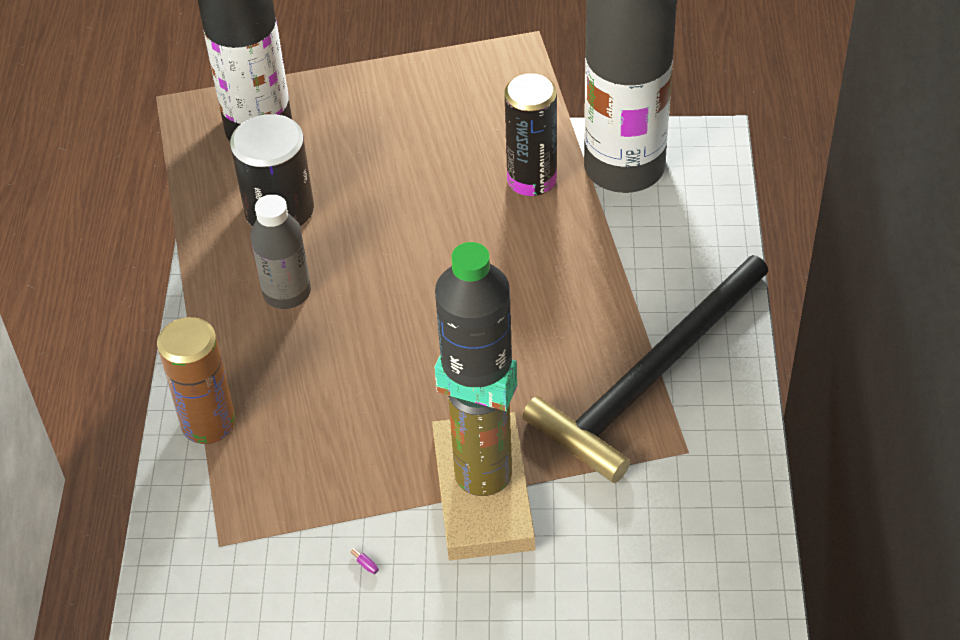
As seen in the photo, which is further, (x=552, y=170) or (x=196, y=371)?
(x=552, y=170)

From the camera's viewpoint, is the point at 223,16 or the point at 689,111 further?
the point at 689,111

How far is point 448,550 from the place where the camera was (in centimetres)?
155.1

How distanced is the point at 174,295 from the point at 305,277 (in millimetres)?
142

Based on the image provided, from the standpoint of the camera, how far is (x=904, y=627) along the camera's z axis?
1.589 metres

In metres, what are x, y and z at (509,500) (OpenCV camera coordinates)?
(0.027, 0.164, 1.576)

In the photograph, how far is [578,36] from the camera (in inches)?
120.99

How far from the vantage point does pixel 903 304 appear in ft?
5.175

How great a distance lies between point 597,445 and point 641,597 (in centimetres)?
15.2

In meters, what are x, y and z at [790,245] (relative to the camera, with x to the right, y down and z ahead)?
(0.491, -0.118, 2.747)

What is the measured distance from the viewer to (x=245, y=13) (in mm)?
1757

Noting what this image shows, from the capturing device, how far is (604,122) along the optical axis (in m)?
1.774

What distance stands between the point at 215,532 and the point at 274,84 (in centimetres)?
51.2

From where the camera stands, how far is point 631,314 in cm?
173.9

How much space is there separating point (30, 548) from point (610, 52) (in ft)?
3.702

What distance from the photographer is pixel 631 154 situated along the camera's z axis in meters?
1.799

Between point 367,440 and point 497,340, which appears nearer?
point 497,340
